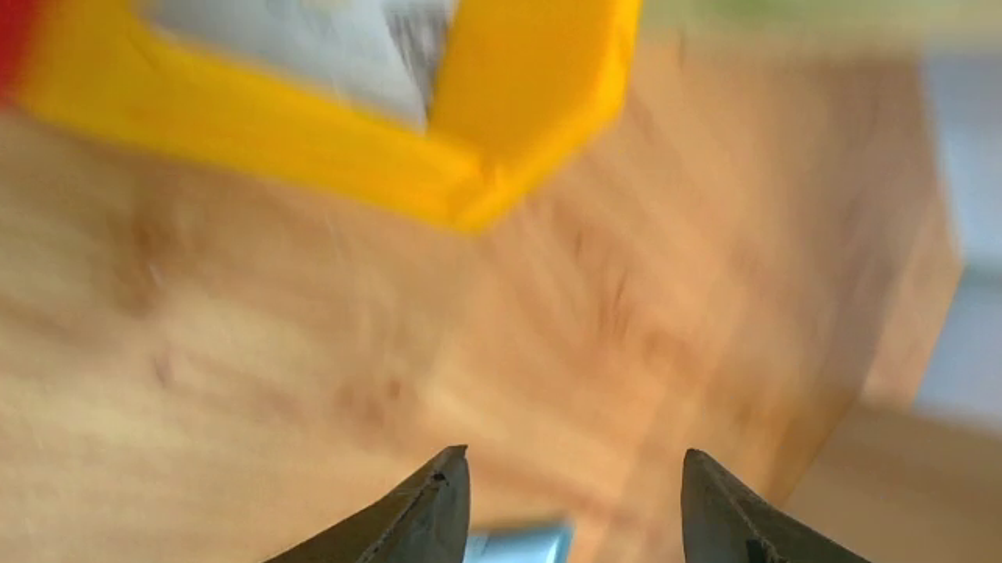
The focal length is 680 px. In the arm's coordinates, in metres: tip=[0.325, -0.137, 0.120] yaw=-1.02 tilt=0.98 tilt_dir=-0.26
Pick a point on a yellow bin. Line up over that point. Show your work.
Yellow bin: pixel (119, 81)
Spot straight below the gripper: (318, 364)
Offset right in the image ~ -0.058 m
Offset up in the image ~ 0.077 m
Image right, in the arm's axes = (cos(yaw), sin(yaw)) = (cos(-1.02), sin(-1.02)) = (0.523, -0.852)
Image up, in the arm's axes = (-sin(yaw), cos(yaw)) = (0.852, 0.523)
Move = offset right * image right + offset up * image up = -0.058 * (0.523, -0.852) + 0.077 * (0.852, 0.523) = (0.035, 0.090) m
New position = tip + move = (0.325, -0.137) + (0.035, 0.090) = (0.360, -0.047) m
Distance to move = sqrt(0.035**2 + 0.090**2) = 0.097 m
Already lined up (within 0.02 m)? 0.097 >= 0.02, so no
